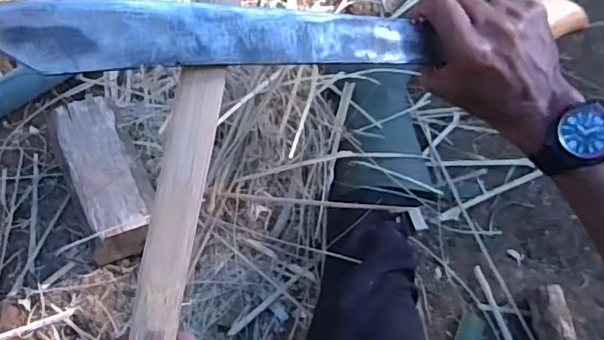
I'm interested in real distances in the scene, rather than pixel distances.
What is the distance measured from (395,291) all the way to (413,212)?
0.30 meters

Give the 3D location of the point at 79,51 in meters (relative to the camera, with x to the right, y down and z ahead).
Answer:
(-0.122, -0.065, 0.286)

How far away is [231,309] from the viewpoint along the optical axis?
89.1 cm

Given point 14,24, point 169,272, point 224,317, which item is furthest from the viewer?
point 224,317

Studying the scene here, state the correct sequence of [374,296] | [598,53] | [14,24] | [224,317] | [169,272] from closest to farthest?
[14,24] → [169,272] → [374,296] → [224,317] → [598,53]

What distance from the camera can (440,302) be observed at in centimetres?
94.0

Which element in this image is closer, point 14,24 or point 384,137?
point 14,24

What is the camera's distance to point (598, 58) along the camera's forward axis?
121.0 cm

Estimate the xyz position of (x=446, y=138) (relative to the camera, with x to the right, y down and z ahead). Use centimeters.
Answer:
(26.9, -5.9, 109.1)

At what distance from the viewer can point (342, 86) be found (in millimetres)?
1021

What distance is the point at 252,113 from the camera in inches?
35.60

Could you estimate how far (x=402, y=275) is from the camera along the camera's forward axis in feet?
2.53

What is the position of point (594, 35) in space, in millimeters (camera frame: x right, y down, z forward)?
(605, -283, 1242)

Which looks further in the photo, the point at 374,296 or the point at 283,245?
the point at 283,245

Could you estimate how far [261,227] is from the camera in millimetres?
913

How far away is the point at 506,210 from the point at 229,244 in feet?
1.64

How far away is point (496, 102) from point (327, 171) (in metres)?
0.53

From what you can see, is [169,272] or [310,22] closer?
[169,272]

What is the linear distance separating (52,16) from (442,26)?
0.25 m

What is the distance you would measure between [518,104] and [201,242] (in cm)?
61.9

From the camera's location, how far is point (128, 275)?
92.2 centimetres

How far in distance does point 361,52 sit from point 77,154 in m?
0.66

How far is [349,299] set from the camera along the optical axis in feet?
2.37
